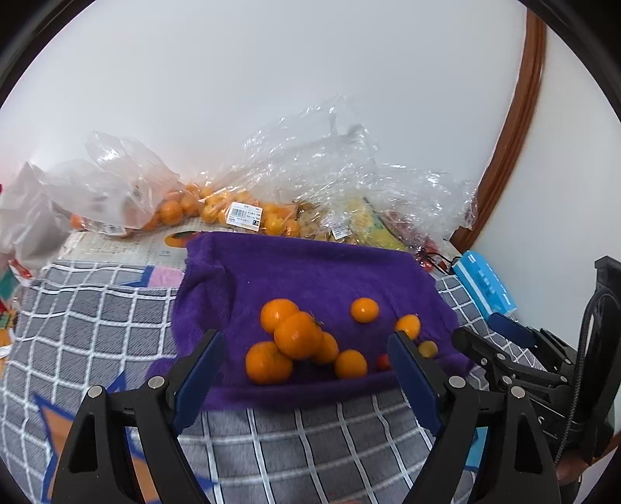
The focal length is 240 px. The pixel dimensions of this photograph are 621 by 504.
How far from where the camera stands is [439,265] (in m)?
0.449

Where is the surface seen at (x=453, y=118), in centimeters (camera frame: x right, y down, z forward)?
(34.7, -35.6, 39.8)

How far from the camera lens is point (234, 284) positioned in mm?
279

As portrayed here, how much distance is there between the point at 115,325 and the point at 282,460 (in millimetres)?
214

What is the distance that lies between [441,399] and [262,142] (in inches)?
14.55

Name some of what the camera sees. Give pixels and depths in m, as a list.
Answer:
- purple towel [311, 268]: 0.342 m
- lone orange [365, 309]: 0.278 m
- blue tissue pack [485, 287]: 0.366 m

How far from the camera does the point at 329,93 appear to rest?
334mm

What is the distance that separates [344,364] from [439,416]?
0.526ft

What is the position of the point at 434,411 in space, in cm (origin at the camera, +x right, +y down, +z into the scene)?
(4.4, 4.8, 6.2)

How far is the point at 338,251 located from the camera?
353mm

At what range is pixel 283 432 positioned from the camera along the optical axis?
0.568ft

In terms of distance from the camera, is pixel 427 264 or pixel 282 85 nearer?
pixel 282 85

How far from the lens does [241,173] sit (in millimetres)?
345

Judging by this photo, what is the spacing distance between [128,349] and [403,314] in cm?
34.5

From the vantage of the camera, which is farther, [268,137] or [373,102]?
[373,102]

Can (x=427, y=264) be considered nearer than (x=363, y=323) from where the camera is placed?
No

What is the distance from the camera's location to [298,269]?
33.4 cm

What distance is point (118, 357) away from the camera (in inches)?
6.62
